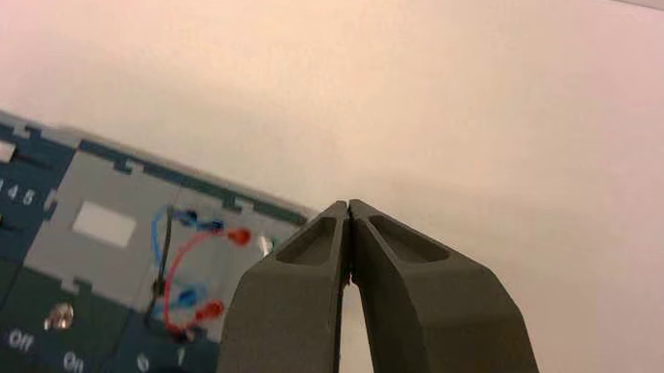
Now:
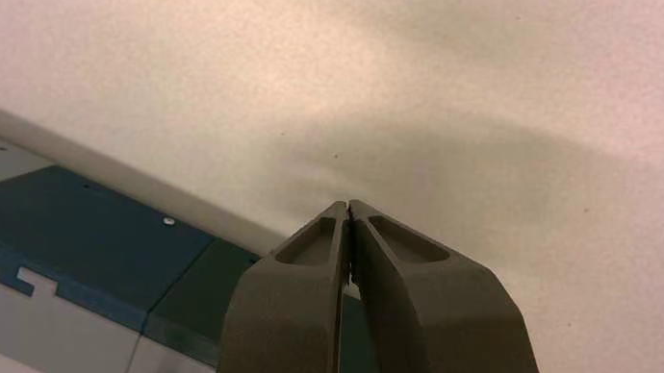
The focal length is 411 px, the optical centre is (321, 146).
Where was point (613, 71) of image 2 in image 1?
[408, 87]
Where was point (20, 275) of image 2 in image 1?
[125, 164]
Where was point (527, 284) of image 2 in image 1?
[391, 200]
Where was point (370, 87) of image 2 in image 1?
[294, 105]
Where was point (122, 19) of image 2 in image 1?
[169, 84]
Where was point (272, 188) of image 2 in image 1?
[246, 162]
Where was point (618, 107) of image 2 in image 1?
[415, 103]
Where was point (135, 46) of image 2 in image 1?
[174, 96]
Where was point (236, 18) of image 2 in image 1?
[227, 79]
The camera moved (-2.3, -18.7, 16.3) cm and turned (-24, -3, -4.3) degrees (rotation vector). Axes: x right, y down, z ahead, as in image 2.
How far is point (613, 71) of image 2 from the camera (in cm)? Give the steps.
In image 1: (408, 87)
Lens distortion: small
Corrected for the turn = (408, 87) rotated by (24, 3, 4.3) degrees = (460, -105)
Disparity in y = -105 - 71 = -176 px
Pixels from centre = -105 - 146 = -251 px
Depth = (focal length · move down - pixels from centre · move ahead) / disparity = (411 · (-18.7) - (-251) · 16.3) / (-176) = (-7685.7 - (-4091.3)) / (-176) = -3594.4 / (-176) = 20.4 cm
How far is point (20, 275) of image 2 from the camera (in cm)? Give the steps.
In image 1: (125, 164)
Lens distortion: small
Corrected for the turn = (125, 164) rotated by (24, 3, 4.3) degrees = (142, -29)
Disparity in y = -29 - 275 = -304 px
Pixels from centre = -29 - 146 = -175 px
Depth = (focal length · move down - pixels from centre · move ahead) / disparity = (411 · (-18.7) - (-175) · 16.3) / (-304) = (-7685.7 - (-2852.5)) / (-304) = -4833.2 / (-304) = 15.9 cm
